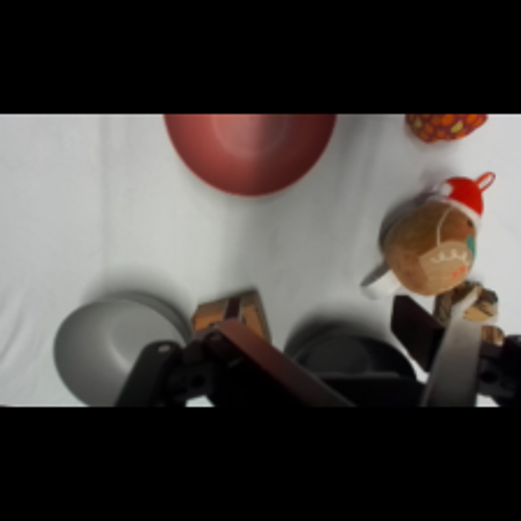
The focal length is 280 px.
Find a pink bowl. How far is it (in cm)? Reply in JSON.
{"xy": [238, 154], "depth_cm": 33.9}
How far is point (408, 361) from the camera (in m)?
0.37
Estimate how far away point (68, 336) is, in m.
0.36
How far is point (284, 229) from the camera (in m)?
0.37
